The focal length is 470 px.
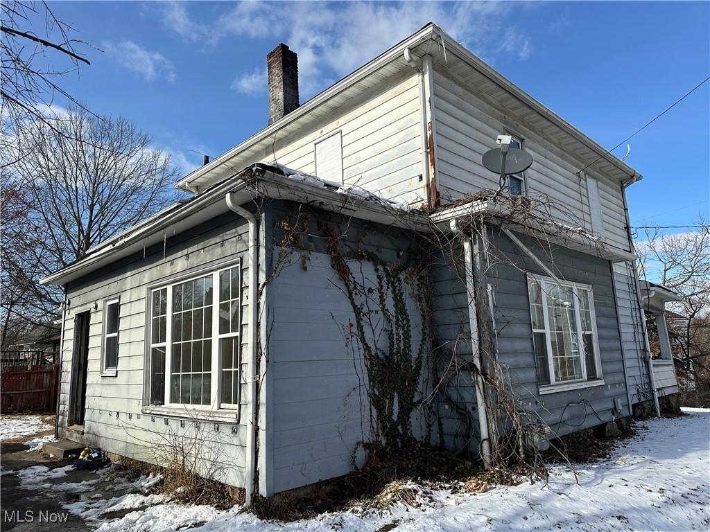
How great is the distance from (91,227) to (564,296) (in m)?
21.0

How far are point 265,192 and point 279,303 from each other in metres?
1.22

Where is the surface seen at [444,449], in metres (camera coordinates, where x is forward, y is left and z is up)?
(6.31, -1.21, -2.50)

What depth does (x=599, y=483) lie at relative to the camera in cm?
520

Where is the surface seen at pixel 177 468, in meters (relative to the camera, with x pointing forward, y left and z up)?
(5.70, 2.18, -2.48)

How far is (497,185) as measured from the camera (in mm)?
8703

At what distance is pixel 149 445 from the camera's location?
6.75 meters

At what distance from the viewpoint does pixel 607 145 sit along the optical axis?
1163 centimetres

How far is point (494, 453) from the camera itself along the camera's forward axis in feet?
18.8

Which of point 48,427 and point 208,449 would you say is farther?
point 48,427

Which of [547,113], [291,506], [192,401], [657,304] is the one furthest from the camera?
[657,304]

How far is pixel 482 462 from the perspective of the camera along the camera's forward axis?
5.87m

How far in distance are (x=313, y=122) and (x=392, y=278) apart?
4.60 m

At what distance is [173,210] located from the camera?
5992mm

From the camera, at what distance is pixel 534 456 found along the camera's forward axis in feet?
19.3

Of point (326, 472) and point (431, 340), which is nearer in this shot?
point (326, 472)

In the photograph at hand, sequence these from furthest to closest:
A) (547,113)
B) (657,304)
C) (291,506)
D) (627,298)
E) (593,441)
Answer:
(657,304) → (627,298) → (547,113) → (593,441) → (291,506)

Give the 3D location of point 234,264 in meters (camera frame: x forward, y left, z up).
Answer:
(5.71, 1.48, 0.01)

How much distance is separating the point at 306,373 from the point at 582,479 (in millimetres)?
3414

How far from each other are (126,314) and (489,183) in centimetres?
673

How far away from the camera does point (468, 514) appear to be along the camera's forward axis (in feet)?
14.1

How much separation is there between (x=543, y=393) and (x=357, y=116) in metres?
5.73

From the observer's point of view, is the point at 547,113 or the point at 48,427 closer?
the point at 547,113
